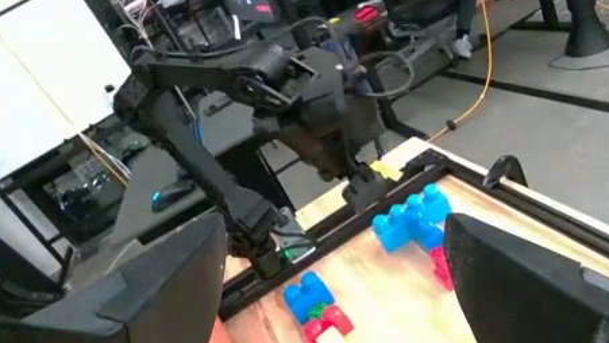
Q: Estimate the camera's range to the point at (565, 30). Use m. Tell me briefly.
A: About 3.10 m.
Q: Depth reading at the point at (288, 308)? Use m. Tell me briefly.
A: Roughly 0.72 m.
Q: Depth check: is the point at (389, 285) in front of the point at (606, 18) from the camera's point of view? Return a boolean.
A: true
